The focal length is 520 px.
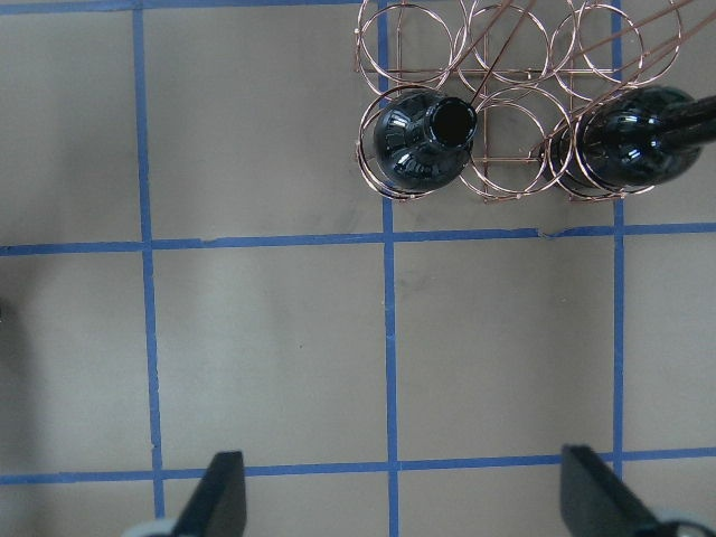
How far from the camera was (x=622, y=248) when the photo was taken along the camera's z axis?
535 mm

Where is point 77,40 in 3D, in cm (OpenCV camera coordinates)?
(-28.0, -22.6, 51.2)

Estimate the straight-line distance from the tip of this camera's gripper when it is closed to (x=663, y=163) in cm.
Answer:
30.8

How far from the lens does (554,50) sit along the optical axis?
52.2cm

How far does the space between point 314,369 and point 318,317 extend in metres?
0.055

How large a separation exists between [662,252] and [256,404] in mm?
448

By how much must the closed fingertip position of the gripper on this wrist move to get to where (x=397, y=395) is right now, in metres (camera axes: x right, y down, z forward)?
(0.027, 0.074, 0.379)

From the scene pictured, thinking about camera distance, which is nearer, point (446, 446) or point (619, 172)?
point (619, 172)

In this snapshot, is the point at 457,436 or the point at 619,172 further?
the point at 457,436

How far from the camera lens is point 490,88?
525mm

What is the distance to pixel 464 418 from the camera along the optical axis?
54.2 cm

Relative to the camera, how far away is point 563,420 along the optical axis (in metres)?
0.544

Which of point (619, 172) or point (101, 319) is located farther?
point (101, 319)

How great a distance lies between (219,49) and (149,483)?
0.449m

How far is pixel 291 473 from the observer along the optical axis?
0.542 meters

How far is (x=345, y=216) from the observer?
0.528 meters

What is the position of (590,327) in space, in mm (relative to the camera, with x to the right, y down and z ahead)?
(238, 61, 539)

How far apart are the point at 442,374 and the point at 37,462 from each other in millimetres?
430

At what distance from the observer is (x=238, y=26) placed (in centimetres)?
51.5

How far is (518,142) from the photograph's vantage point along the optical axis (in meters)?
0.526

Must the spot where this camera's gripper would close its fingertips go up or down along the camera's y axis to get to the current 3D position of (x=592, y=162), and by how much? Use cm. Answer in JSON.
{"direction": "up", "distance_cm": 14.0}

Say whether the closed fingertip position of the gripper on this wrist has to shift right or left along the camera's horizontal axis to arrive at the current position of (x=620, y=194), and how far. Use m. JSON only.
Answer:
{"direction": "right", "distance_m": 0.201}

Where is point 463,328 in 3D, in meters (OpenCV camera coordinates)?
(0.107, 0.062, 0.537)

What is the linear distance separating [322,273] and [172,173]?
0.180 metres

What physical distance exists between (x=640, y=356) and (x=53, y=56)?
66.9cm
